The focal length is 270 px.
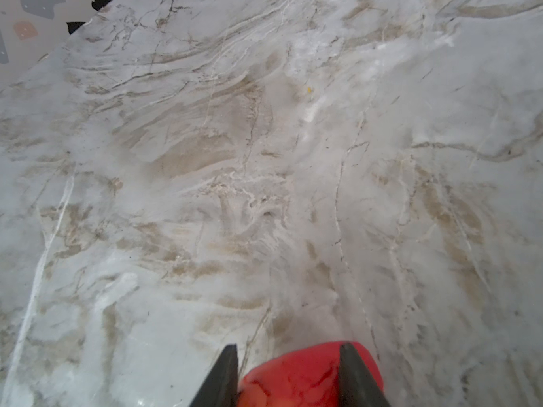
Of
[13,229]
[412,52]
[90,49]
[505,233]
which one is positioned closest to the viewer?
[505,233]

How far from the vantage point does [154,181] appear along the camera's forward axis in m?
0.191

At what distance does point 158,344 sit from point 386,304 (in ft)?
0.405

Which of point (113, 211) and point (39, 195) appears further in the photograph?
point (39, 195)

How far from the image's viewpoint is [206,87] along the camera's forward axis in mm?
212

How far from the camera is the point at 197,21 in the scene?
0.243m

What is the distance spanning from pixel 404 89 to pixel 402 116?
0.81 inches

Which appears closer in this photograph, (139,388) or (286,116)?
(139,388)

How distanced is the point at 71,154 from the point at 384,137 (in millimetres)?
234

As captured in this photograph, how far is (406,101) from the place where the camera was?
165 mm

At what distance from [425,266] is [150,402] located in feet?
0.508

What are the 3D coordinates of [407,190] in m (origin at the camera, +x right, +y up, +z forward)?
(0.077, 0.007, 0.145)

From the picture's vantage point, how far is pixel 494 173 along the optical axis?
137 millimetres

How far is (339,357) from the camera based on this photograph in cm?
8.2

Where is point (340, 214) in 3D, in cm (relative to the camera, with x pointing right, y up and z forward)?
(4.0, -0.6, 15.0)

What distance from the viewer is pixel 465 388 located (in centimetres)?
11.0

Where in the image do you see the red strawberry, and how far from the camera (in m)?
[288, 394], 0.072 m

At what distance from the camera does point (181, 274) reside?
0.531 feet
